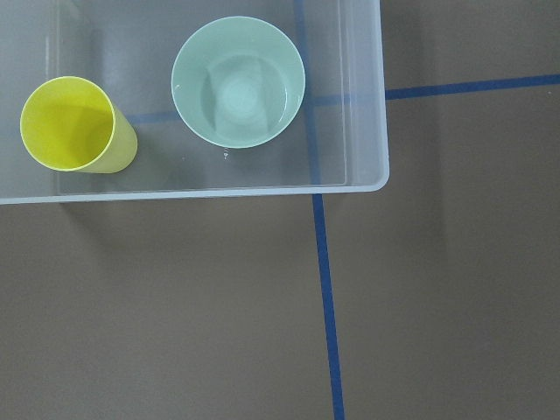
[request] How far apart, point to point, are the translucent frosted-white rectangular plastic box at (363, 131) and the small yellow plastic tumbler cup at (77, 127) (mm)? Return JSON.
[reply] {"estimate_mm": 267}
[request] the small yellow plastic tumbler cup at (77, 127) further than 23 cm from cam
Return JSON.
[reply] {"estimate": true}
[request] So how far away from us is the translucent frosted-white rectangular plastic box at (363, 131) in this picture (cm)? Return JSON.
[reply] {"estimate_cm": 36.1}
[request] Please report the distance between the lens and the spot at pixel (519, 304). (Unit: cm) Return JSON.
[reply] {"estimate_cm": 39.7}
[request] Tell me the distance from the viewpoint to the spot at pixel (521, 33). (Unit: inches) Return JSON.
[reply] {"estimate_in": 16.2}
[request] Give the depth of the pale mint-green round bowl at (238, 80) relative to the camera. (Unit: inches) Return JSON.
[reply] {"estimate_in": 16.1}
